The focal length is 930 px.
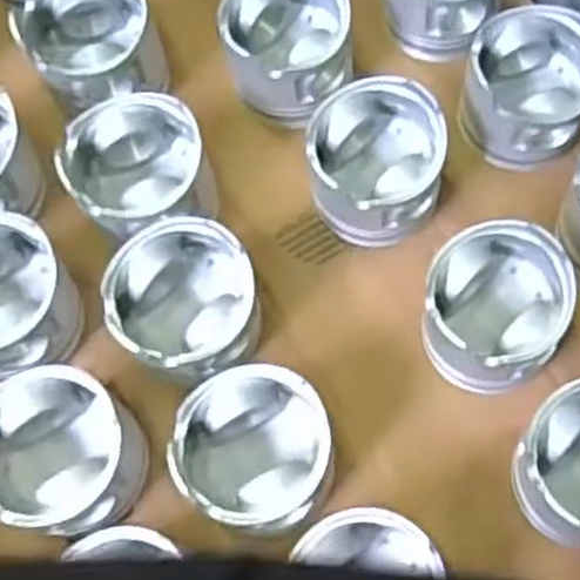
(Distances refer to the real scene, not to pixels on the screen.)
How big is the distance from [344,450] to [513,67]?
0.299 m

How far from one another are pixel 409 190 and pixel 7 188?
27.1cm

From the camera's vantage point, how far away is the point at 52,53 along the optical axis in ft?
2.326

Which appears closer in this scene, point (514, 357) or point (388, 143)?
point (514, 357)

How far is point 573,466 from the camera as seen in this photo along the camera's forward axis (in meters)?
0.559

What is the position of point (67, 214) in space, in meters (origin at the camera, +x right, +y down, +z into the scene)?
(-0.159, -0.055, 0.684)

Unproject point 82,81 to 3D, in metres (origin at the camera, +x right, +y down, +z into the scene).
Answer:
(-0.145, -0.147, 0.664)

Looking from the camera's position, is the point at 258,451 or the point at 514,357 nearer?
the point at 514,357

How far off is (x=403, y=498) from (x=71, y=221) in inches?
11.97

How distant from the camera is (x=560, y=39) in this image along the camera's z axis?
2.106 feet

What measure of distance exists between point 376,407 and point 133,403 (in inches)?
6.55

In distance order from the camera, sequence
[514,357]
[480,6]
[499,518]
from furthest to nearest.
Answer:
[480,6] > [499,518] > [514,357]

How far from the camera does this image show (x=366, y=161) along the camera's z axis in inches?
25.66

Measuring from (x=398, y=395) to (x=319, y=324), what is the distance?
74mm

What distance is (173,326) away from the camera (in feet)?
2.090

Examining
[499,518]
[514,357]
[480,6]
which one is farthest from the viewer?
[480,6]

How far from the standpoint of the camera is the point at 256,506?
54.9 centimetres

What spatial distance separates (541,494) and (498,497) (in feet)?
0.314

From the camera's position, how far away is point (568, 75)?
66.1cm

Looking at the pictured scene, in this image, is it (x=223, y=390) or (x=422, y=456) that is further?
(x=422, y=456)

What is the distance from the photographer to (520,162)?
660mm

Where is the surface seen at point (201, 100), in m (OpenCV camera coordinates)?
(-0.065, -0.141, 0.691)

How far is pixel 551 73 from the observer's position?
666 mm
